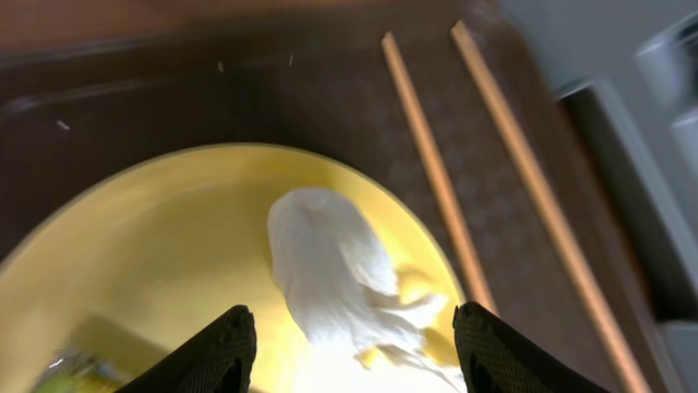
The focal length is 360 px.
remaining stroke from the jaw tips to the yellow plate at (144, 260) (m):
0.047
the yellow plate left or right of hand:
left
